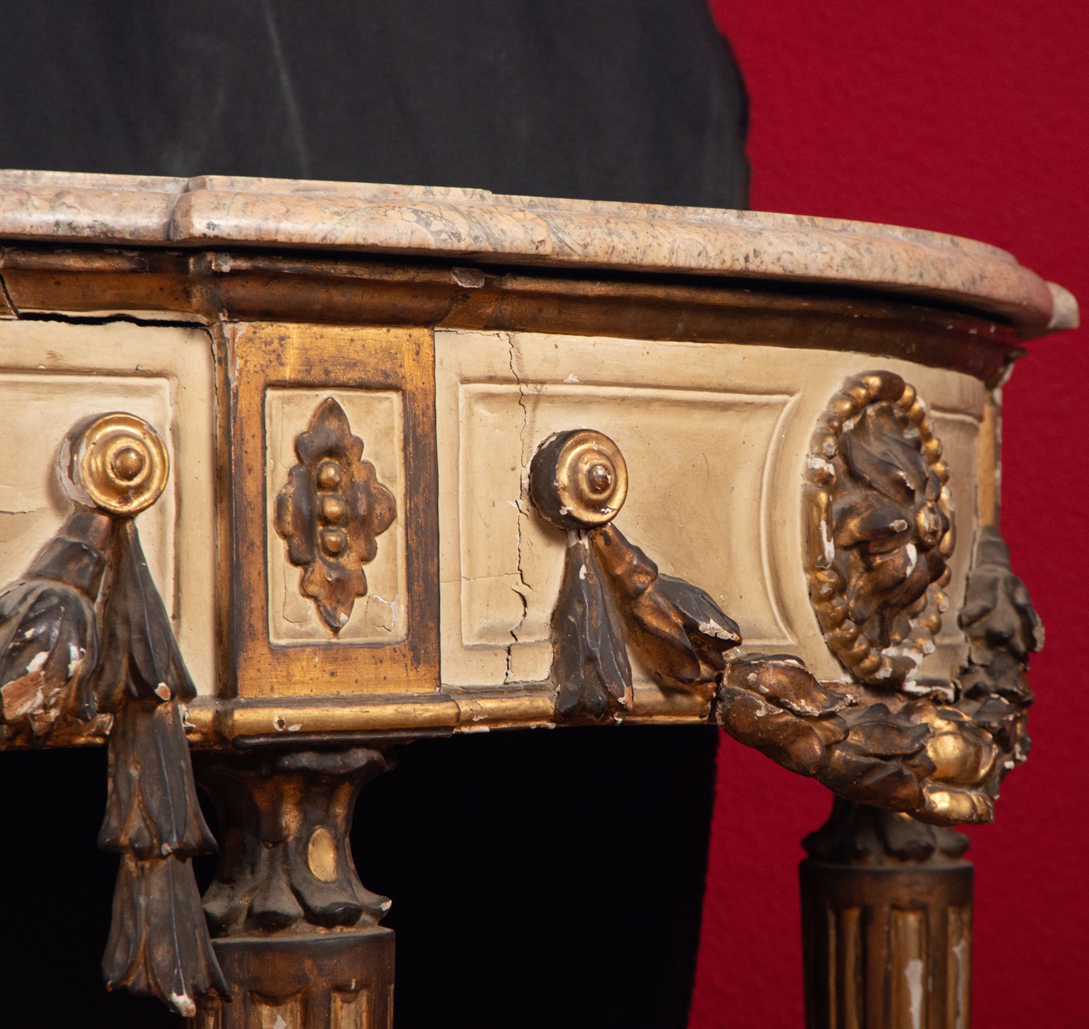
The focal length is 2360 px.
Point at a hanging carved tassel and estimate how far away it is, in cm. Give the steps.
Location: (151, 797)
Edges: (125, 518), (177, 1011)
Size in the image = √((177 − 125)² + (1011 − 518)²) = 496 px
Physical size ≈ 16.1 cm
Distance from the camera = focal length × physical size ÷ size in the image = 2360 × 16.1 ÷ 496 = 76.6 cm
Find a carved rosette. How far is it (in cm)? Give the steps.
Location: (878, 528)
Edges: (873, 371), (882, 683)
Size in the image = √((882 − 873)² + (683 − 371)²) = 312 px
Physical size ≈ 11.6 cm
Distance from the camera = focal length × physical size ÷ size in the image = 2360 × 11.6 ÷ 312 = 87.7 cm
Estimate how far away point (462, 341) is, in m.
0.806
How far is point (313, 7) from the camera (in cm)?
118.0
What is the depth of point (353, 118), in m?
1.190
